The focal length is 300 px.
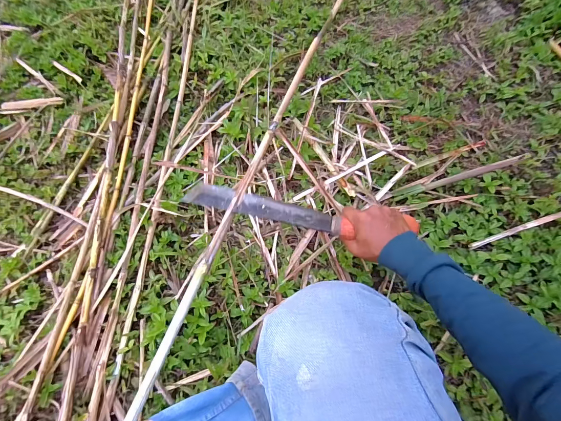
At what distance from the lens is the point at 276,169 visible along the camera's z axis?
721mm

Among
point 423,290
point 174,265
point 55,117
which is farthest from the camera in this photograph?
point 55,117

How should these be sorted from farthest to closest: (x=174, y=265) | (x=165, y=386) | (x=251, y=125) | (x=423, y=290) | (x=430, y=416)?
(x=251, y=125) > (x=174, y=265) > (x=165, y=386) > (x=423, y=290) > (x=430, y=416)

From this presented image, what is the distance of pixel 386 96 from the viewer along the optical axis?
32.58 inches

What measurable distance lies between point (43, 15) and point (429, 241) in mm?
1337

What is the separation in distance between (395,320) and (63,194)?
0.794 meters

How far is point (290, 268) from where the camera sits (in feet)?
2.077

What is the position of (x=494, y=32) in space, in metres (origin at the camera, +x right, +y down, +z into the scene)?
(0.634, -0.527, 0.897)

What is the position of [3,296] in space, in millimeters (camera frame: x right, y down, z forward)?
(-552, 172, 604)

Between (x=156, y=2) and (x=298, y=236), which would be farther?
(x=156, y=2)

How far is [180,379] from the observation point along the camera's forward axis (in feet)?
1.779

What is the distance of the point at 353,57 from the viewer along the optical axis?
90.4 cm

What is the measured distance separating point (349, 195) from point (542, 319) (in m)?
0.420

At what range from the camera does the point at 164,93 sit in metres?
0.817

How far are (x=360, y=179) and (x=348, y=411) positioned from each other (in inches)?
20.30

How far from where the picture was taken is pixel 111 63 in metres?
0.930

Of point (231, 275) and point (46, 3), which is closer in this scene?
point (231, 275)

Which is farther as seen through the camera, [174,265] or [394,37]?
[394,37]

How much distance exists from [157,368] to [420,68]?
97.4 cm

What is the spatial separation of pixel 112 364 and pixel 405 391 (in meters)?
0.525

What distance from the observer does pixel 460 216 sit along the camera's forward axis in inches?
26.31

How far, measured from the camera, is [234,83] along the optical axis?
83.5cm

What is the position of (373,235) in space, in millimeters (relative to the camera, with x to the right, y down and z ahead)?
(142, 38, 460)
